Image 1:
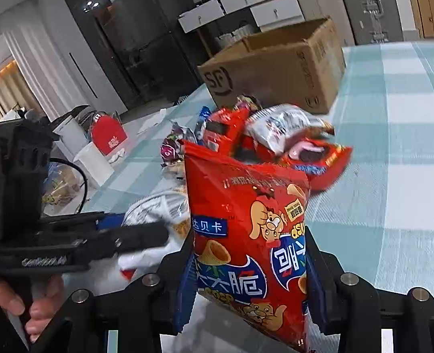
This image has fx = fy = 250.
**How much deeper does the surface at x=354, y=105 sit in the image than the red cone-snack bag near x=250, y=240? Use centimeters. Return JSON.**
{"result_cm": 18.5}

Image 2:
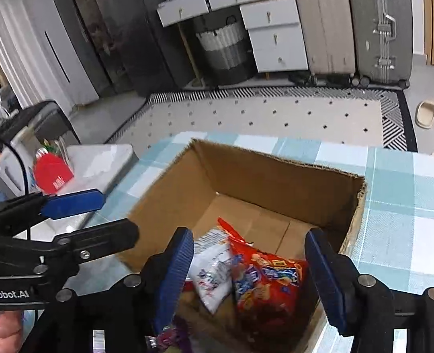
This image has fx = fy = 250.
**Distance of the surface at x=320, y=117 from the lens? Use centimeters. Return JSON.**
{"result_cm": 114.5}

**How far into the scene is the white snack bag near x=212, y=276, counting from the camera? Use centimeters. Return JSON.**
{"result_cm": 22.9}

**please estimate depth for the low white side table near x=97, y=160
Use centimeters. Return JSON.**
{"result_cm": 78.6}

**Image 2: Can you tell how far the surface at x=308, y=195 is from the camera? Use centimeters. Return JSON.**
{"result_cm": 23.3}

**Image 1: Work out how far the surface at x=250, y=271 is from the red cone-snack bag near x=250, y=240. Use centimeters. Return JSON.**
{"result_cm": 1.2}

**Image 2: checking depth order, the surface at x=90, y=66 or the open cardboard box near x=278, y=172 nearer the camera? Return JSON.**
{"result": "open cardboard box near x=278, y=172"}

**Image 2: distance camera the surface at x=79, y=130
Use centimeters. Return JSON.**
{"result_cm": 230.4}

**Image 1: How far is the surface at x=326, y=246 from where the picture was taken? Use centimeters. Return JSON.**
{"result_cm": 16.1}

